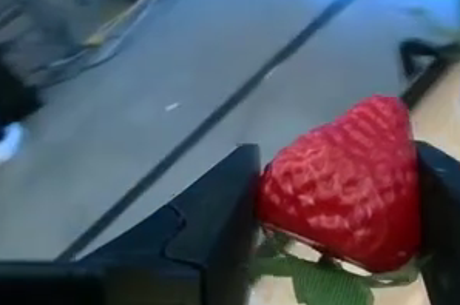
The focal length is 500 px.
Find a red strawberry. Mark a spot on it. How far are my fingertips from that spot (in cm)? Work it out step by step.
Where the fingertips would meet: at (324, 171), depth: about 11.0 cm
Red strawberry: at (340, 201), depth: about 8.7 cm
Ahead = object depth - fingertip depth = 8.7 - 11.0 = -2.3 cm
Right of the fingertips: about 0.1 cm
Down from the fingertips: about 0.1 cm
Distance = sqrt(ahead^2 + right^2 + down^2) = sqrt((-2.3)^2 + 0.1^2 + 0.1^2) = 2.3 cm
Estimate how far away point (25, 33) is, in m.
3.00
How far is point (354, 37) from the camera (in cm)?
220.7
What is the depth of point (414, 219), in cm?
8.6
